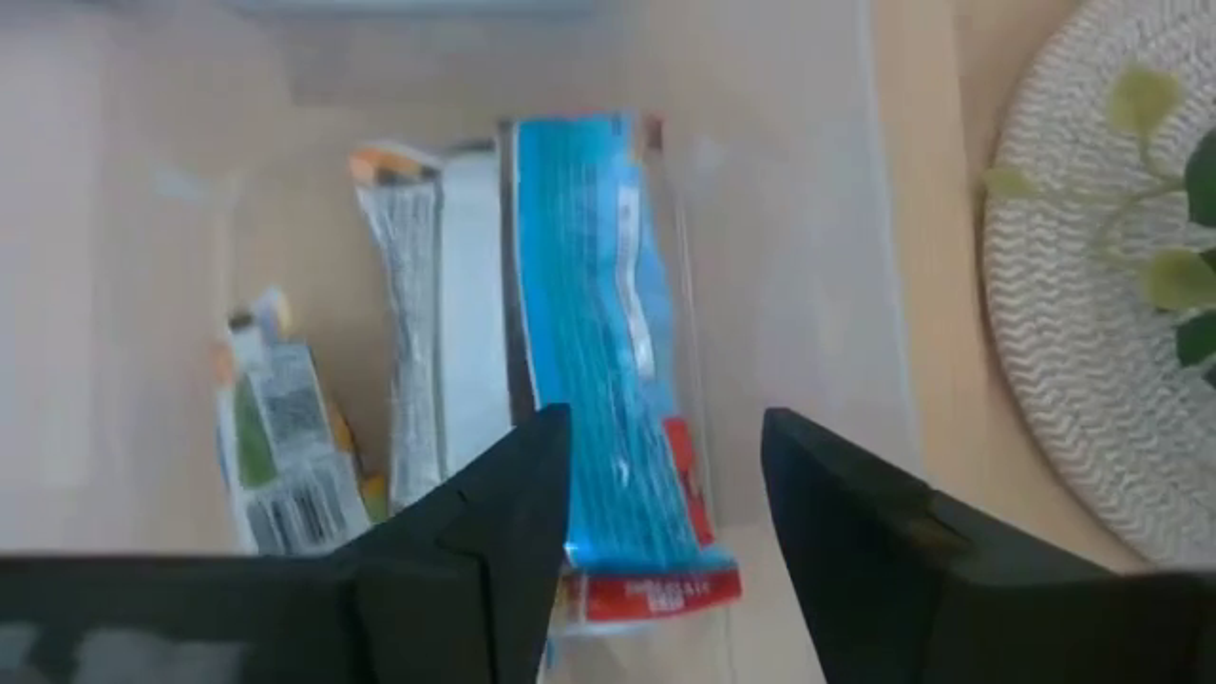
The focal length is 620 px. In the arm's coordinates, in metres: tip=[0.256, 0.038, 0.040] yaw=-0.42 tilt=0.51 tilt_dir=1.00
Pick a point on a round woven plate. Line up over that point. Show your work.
Round woven plate: pixel (1116, 407)
Where the gripper would land: (647, 443)
Gap right in the image ≈ 0.127 m
Gap up in the image ≈ 0.008 m
Image right, in the arm's axes = (cos(yaw), sin(yaw)) = (cos(-0.42), sin(-0.42)) = (0.913, -0.408)
Image up, in the arm's axes = (-sin(yaw), cos(yaw)) = (0.408, 0.913)
Move = gap right × image right + gap up × image up = 0.127 × (0.913, -0.408) + 0.008 × (0.408, 0.913) = (0.119, -0.045) m
Target = tip + move = (0.256, 0.038) + (0.119, -0.045) = (0.375, -0.007) m
Length of the move = √(0.119² + (-0.045)²) = 0.127 m
Lined up before moving (within 0.02 m)? 0.127 ≥ 0.02, so no
